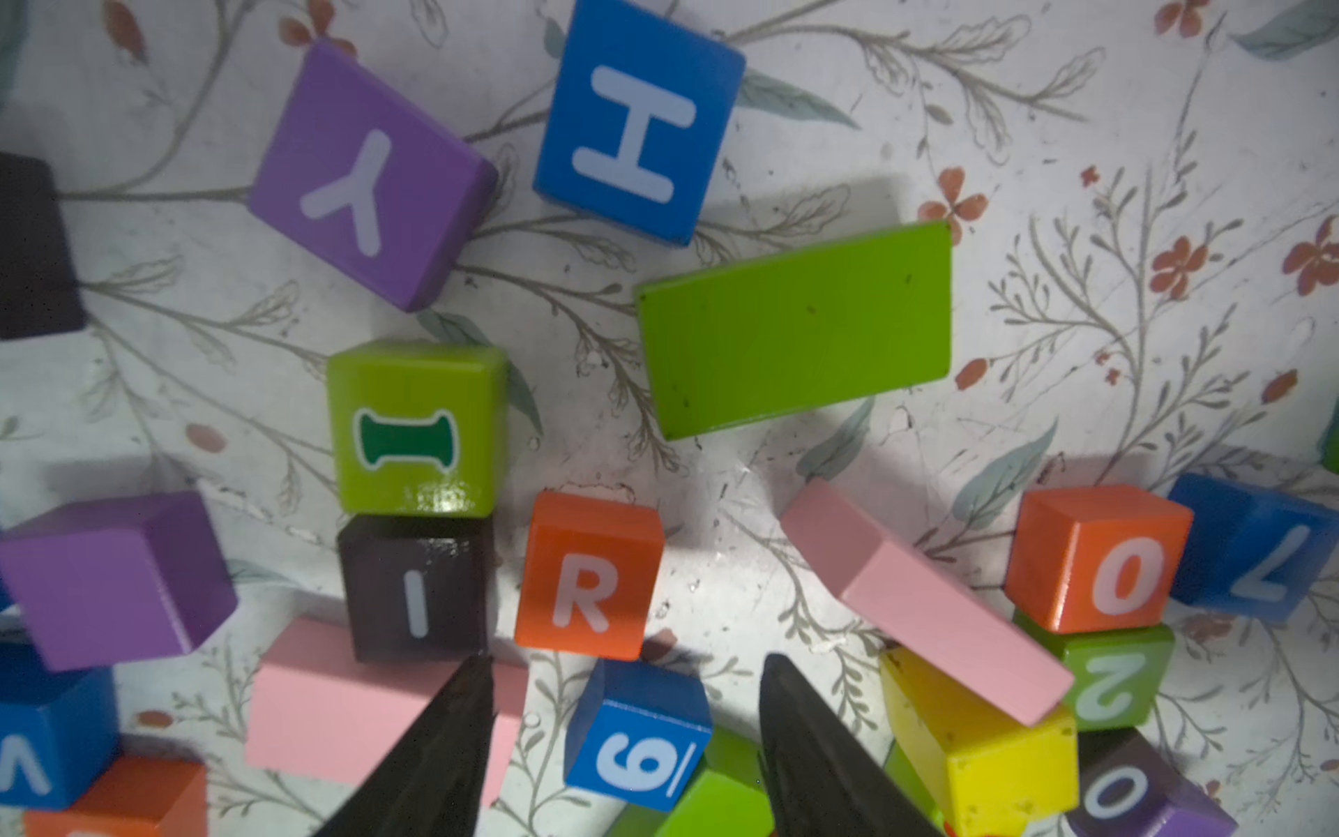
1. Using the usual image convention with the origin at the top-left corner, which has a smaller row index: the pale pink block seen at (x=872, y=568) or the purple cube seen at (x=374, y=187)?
the purple cube
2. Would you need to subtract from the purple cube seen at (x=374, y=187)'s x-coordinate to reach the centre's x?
no
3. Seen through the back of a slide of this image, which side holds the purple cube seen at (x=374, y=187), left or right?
right
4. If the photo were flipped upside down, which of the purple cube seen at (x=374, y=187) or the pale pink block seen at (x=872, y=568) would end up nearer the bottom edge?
the purple cube
